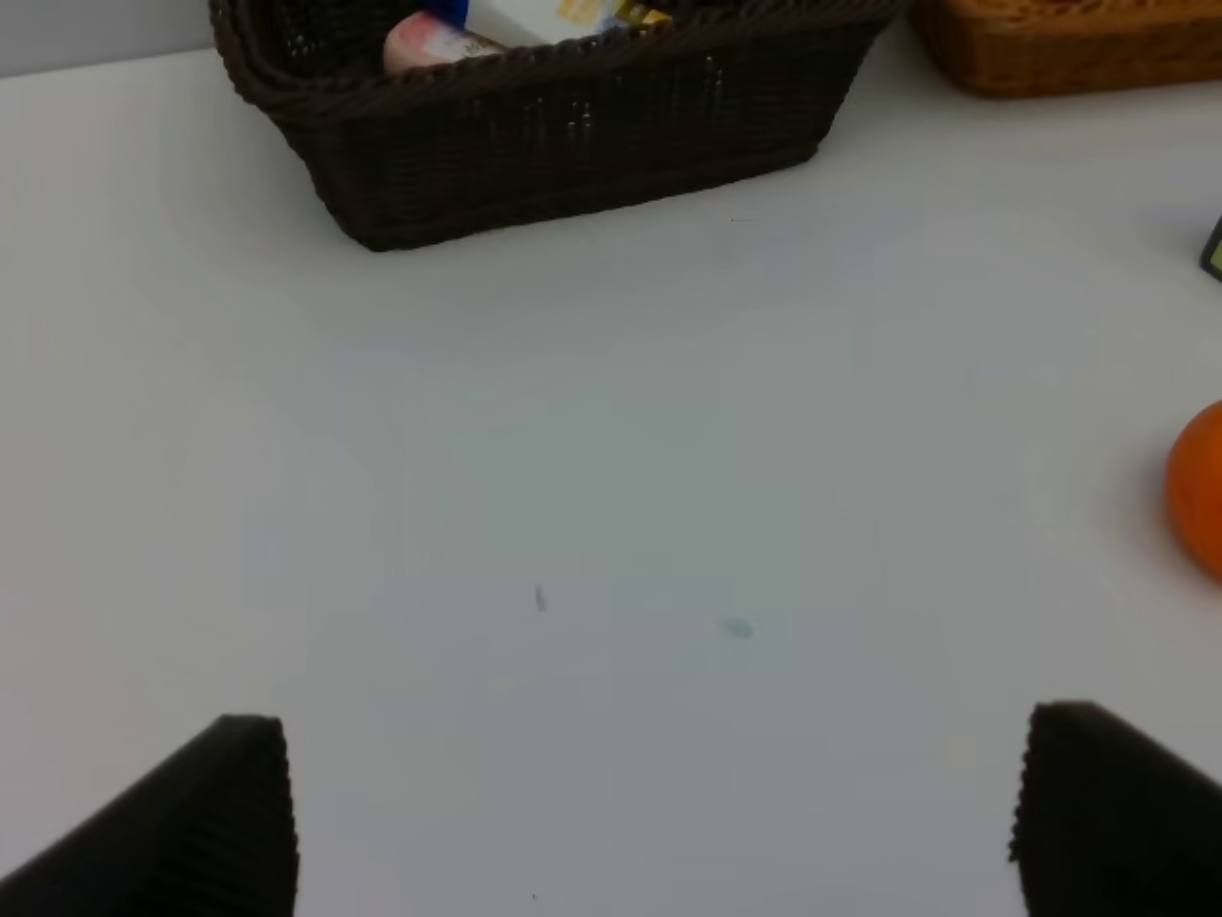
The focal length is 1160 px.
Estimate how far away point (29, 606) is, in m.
0.42
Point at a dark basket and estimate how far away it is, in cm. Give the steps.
Position in the image: (722, 94)
Edges: (277, 125), (829, 125)
Size in pixels = 829 - 277 = 552 px
Real size ~ 25.3 cm
Distance = focal length * real size / size in pixels = 1160 * 25.3 / 552 = 53.2 cm
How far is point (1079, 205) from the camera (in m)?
0.56
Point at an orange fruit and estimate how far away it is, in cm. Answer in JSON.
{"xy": [1194, 463], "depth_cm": 42.3}
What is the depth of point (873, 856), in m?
0.38
